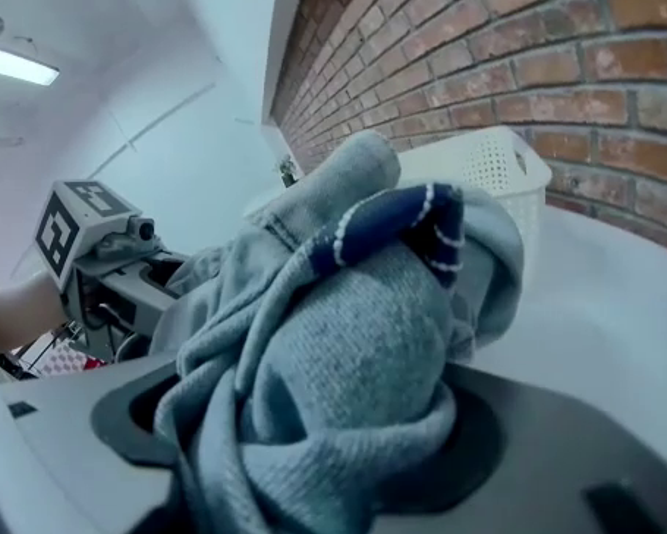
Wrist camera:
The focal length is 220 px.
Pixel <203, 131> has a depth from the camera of 6.3 ft.
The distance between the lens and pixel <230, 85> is 5.9 ft.
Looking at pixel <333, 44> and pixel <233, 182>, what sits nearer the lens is pixel <333, 44>.
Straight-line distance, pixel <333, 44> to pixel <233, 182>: 6.8 ft.
